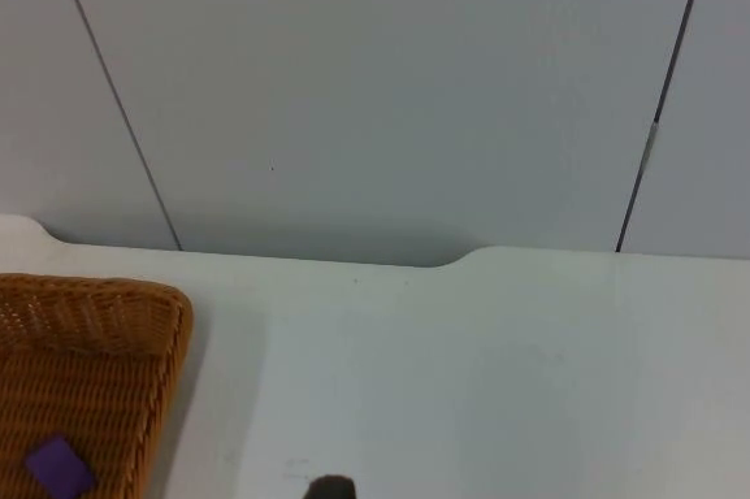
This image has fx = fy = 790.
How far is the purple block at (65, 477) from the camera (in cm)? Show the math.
Actual size ≈ 4.4 cm
Edges: (40, 447), (80, 495)
Size in pixels = √((80 − 40)² + (495 − 447)²) = 62 px
Depth = focal length × actual size ÷ size in pixels = 790 × 4.4 ÷ 62 = 56.1 cm
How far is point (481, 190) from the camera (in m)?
0.65
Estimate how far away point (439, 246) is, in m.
0.72
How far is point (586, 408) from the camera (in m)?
0.60
